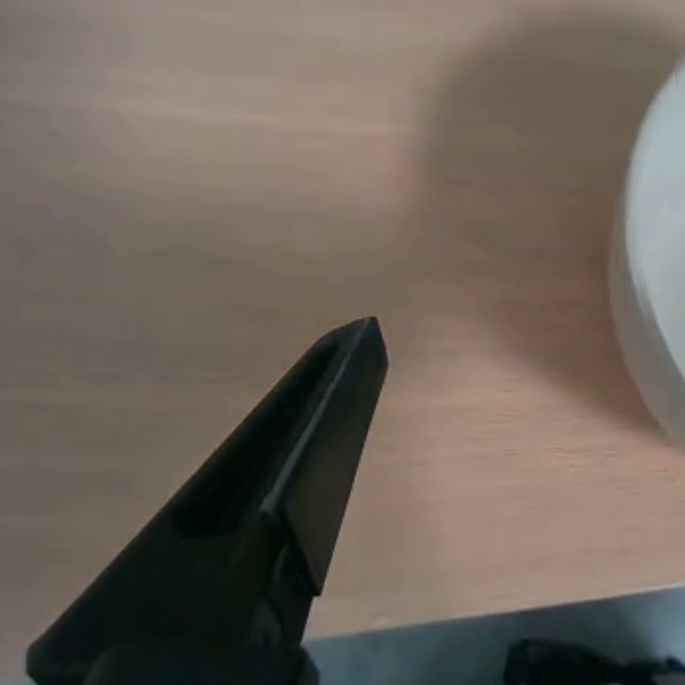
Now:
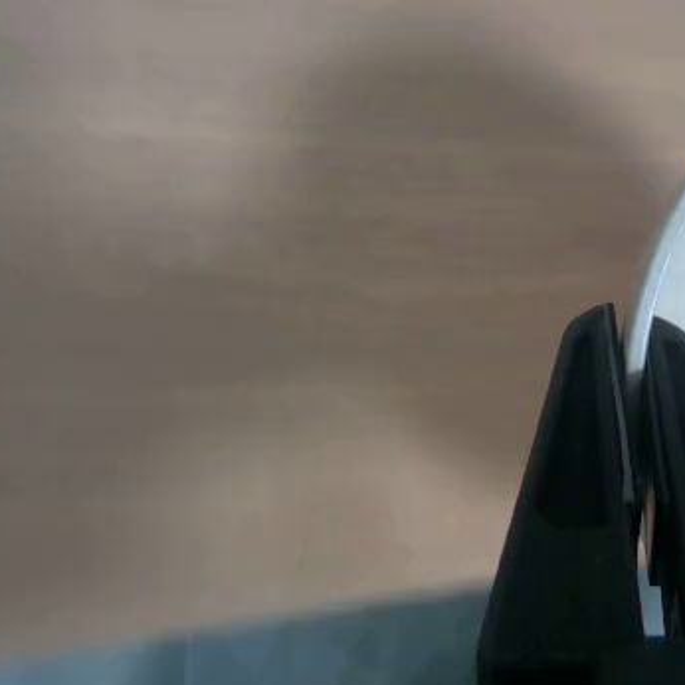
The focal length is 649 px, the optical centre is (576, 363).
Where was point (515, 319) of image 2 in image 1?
[580, 331]
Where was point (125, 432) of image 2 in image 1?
[177, 441]
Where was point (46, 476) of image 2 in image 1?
[95, 486]
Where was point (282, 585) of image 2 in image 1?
[336, 608]
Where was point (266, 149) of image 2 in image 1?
[325, 143]
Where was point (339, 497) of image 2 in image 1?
[396, 517]
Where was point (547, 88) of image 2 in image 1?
[614, 84]
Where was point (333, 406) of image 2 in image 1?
[391, 419]
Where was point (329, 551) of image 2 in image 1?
[385, 573]
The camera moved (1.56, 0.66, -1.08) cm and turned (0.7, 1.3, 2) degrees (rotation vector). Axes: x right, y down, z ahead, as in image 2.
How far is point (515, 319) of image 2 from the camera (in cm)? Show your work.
Same point in image 1: (580, 331)
Lens distortion: small
With the camera's turn undone = (580, 331) rotated by (-0.7, -1.3, -2) degrees = (564, 339)
Shift in x = 564 - 515 = 49 px
Pixels from centre = 564 - 576 = -12 px
Depth = (focal length * move right - pixels from centre * move ahead) / shift = (649 * 1.56 - (-12) * (-1.08)) / 49 = (1012.44 - 12.96) / 49 = 999.48 / 49 = 20.4 cm
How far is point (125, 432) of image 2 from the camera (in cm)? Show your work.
Same point in image 1: (177, 441)
Lens distortion: small
With the camera's turn undone = (177, 441) rotated by (-0.7, -1.3, -2) degrees = (159, 465)
Shift in x = 159 - 125 = 34 px
Pixels from centre = 159 - 576 = -417 px
Depth = (focal length * move right - pixels from centre * move ahead) / shift = (649 * 1.56 - (-417) * (-1.08)) / 34 = (1012.44 - 450.36) / 34 = 562.08 / 34 = 16.5 cm
